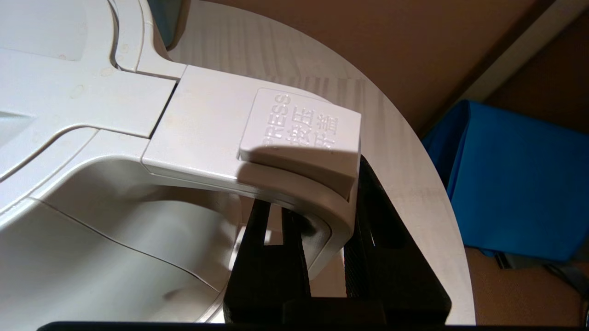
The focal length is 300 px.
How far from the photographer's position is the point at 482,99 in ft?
1.758

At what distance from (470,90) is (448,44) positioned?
0.129 metres

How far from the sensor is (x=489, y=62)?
1.548ft

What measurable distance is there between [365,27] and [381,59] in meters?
0.071

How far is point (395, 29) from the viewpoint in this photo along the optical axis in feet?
1.339

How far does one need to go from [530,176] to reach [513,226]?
85 millimetres

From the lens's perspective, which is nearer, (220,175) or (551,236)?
(220,175)

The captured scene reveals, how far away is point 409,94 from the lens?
54.2 centimetres

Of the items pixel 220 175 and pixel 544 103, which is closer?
pixel 220 175

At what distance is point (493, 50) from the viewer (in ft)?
1.473

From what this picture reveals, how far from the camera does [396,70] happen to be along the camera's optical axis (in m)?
0.485

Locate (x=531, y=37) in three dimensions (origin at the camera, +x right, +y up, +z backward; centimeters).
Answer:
(33.7, 18.6, -41.8)

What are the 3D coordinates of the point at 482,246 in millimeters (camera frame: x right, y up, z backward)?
(301, -127, -474)

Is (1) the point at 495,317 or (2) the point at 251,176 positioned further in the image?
(1) the point at 495,317

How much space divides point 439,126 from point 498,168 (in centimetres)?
12.0

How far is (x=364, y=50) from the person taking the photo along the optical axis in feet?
1.465

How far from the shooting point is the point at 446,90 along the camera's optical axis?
53.5cm
